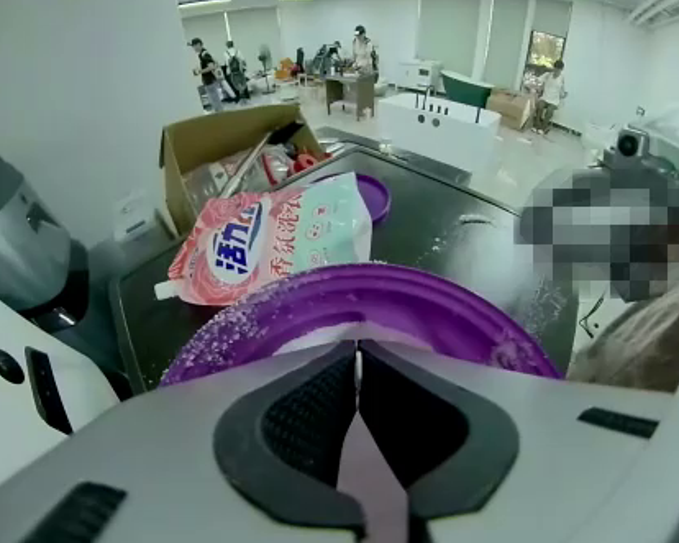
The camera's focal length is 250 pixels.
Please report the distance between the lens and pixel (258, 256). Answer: I'd say 0.28 meters.
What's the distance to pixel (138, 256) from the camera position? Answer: Pixel (138, 256) sits about 0.70 meters away.
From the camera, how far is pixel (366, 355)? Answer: 0.11 meters or so.
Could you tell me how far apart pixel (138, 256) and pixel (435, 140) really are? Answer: Roughly 2.71 meters in a straight line.
